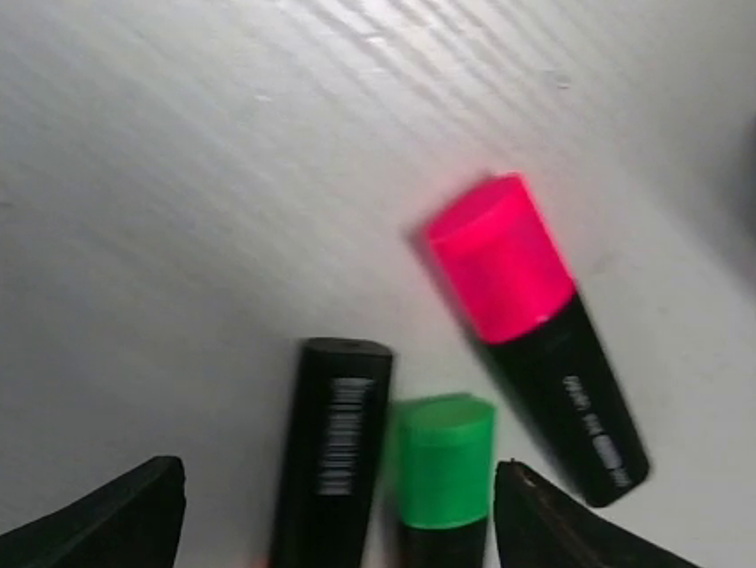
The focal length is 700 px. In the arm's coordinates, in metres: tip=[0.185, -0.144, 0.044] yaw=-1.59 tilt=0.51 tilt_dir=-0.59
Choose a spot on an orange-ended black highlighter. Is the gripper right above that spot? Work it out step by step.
Orange-ended black highlighter: at (323, 504)
Spot straight below the gripper: (312, 417)
Gap right in the image: about 0.001 m
Gap up in the image: about -0.024 m
Image right, in the arm's axes = (cos(yaw), sin(yaw)) = (cos(-1.59), sin(-1.59)) = (-0.019, -1.000)
Image up, in the arm's axes = (-sin(yaw), cos(yaw)) = (1.000, -0.019)
Move = gap right * image right + gap up * image up = 0.001 * (-0.019, -1.000) + (-0.024) * (1.000, -0.019) = (-0.024, -0.001) m
Target = tip + move = (0.185, -0.144) + (-0.024, -0.001) = (0.161, -0.145) m
Distance to move = sqrt((-0.024)^2 + (-0.001)^2) = 0.024 m
Lined up (within 0.02 m)? 0.024 >= 0.02, so no
